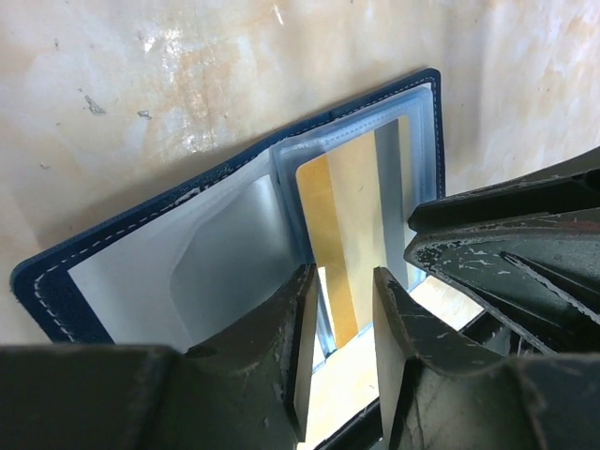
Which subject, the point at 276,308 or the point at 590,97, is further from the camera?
the point at 590,97

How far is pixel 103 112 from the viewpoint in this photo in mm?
104

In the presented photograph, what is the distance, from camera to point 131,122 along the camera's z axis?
109mm

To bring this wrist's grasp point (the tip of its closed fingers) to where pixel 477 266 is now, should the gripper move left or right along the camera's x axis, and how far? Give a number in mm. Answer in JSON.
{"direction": "right", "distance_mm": 50}

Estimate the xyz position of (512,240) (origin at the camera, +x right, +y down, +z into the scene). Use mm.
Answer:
(73, 5, 133)

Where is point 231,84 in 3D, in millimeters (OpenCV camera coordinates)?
(-20, -41, 120)

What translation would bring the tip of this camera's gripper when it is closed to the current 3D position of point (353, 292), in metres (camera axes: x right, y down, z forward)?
(0.008, 0.010, 0.024)

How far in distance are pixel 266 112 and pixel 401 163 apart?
0.206 ft

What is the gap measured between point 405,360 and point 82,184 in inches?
3.49

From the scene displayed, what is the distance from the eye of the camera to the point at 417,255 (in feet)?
0.494

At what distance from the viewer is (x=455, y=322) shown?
0.828 ft

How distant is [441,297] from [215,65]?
18.0 cm

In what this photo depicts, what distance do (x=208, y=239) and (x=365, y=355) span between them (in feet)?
0.377

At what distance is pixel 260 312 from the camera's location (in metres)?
0.098

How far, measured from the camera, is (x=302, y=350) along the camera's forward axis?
0.338ft

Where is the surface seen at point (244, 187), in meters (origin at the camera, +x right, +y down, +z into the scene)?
(-0.017, -0.012, 0.131)

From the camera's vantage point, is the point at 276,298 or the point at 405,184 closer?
the point at 276,298

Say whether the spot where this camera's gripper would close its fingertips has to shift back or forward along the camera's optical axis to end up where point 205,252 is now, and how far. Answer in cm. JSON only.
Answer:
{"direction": "back", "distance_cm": 1.9}

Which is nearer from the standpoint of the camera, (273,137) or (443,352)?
(443,352)

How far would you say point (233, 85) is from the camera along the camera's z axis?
0.397 feet

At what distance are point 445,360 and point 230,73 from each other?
96mm

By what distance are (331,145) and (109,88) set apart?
0.068 meters

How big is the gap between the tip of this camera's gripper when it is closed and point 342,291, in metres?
0.022

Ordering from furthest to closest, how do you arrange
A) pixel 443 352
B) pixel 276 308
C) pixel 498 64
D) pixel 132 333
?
1. pixel 498 64
2. pixel 132 333
3. pixel 276 308
4. pixel 443 352

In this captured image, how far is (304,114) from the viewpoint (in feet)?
0.452

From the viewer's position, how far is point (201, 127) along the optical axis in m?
0.119

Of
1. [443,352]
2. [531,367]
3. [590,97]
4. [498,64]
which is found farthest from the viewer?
[590,97]
